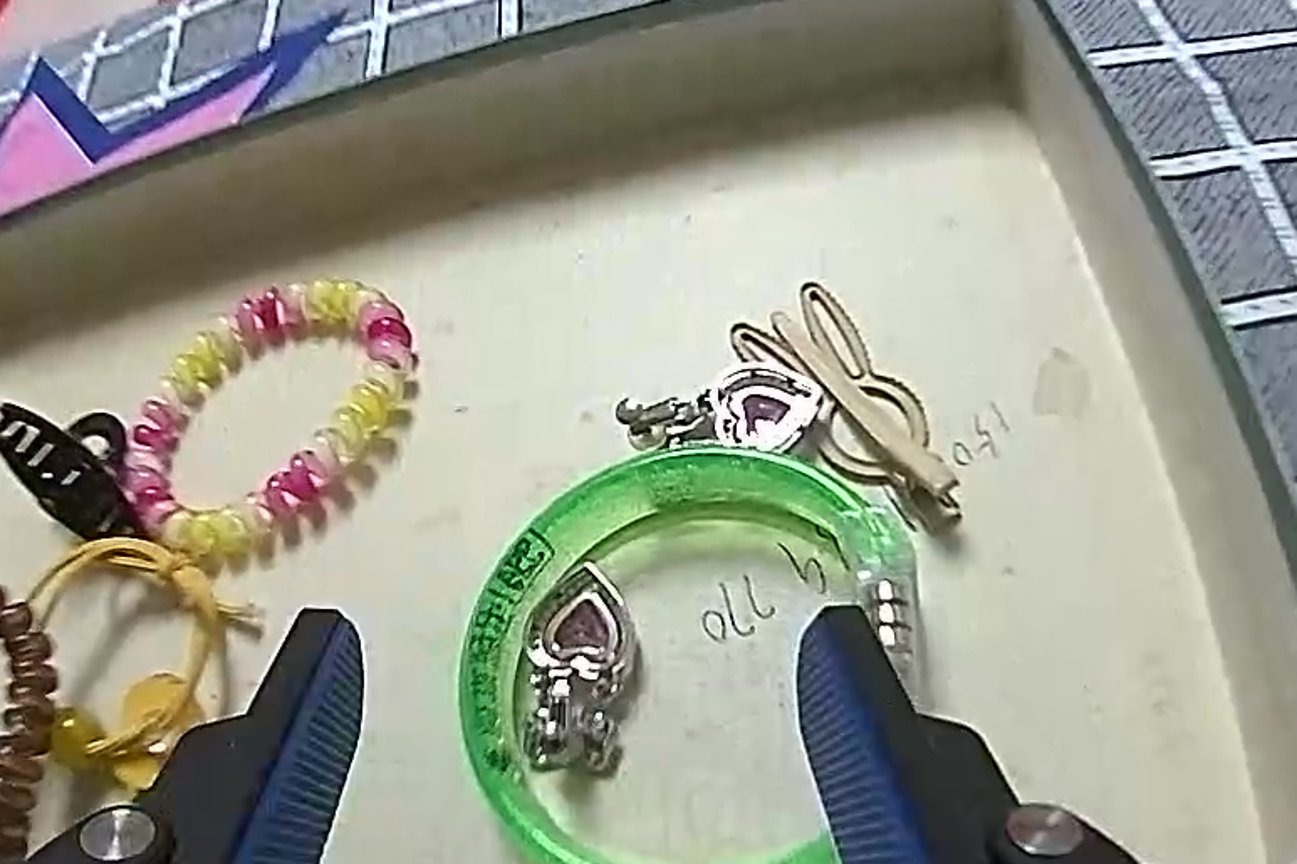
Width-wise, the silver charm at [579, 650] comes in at 1.8 centimeters.
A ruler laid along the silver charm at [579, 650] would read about 3.3 centimeters.
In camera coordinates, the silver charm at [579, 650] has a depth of 16.3 centimeters.
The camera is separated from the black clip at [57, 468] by 20.4 centimeters.
